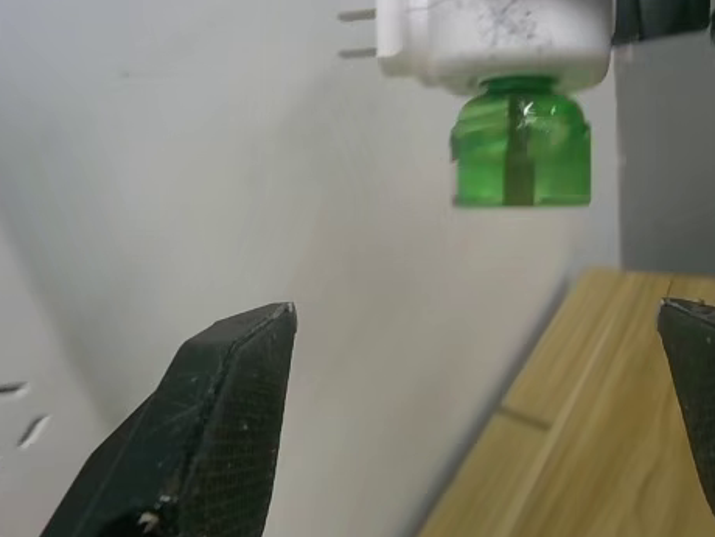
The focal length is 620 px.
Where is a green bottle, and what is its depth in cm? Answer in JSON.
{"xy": [518, 136], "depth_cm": 15.3}
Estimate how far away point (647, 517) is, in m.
0.39
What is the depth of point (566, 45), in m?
0.14
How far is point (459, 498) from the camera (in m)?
0.44
